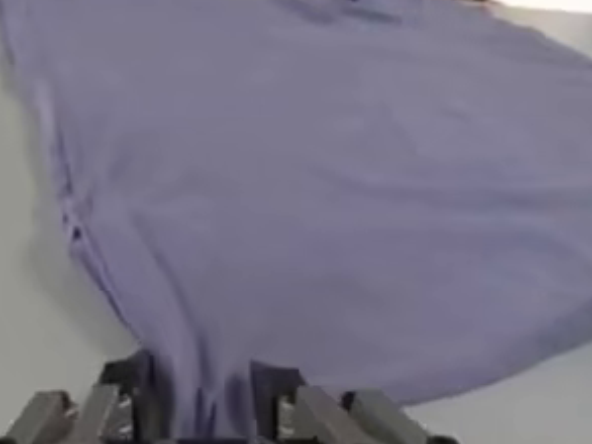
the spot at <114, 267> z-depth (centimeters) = 26
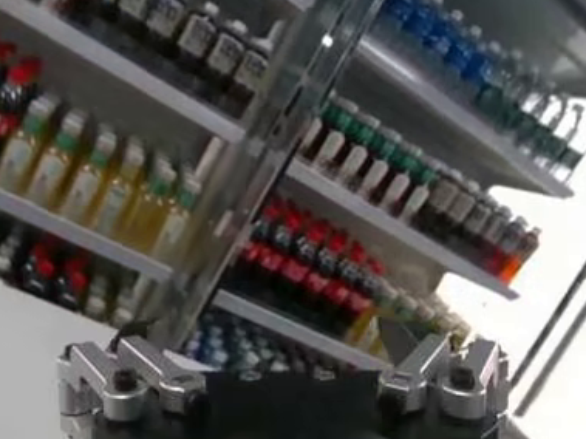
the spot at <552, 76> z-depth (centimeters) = 179
